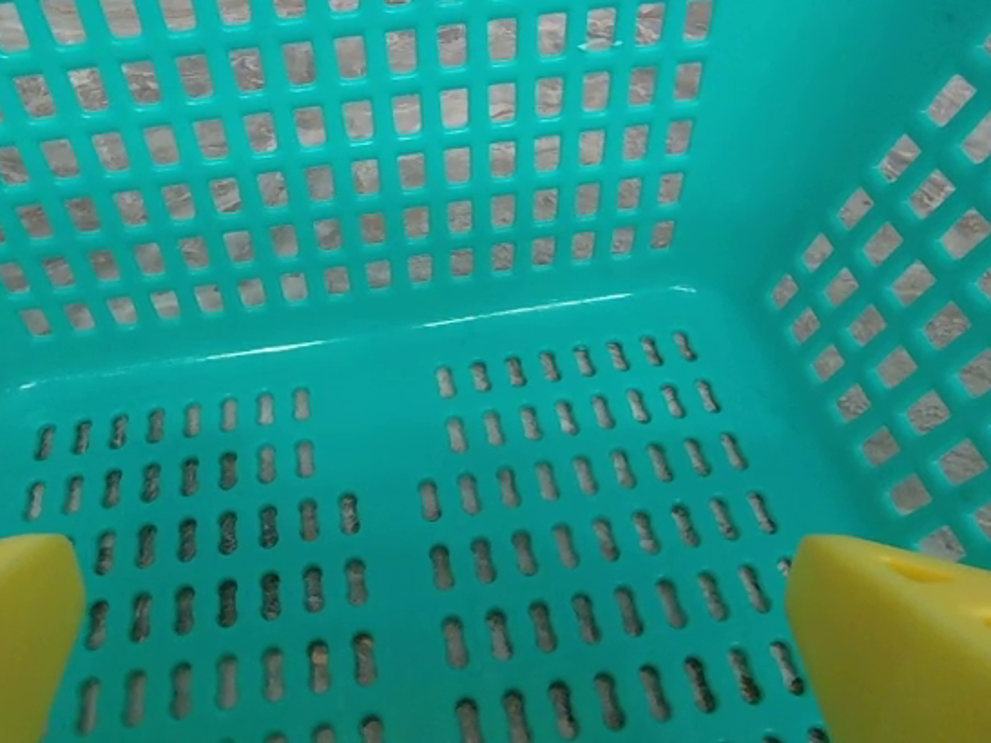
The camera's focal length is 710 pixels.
what's the forward distance to the teal basket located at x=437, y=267 from the fingertips along the tool axis
Use cm.

10.1

How far must I translate sideways so my jaws align with the teal basket in cm?

0.2 right

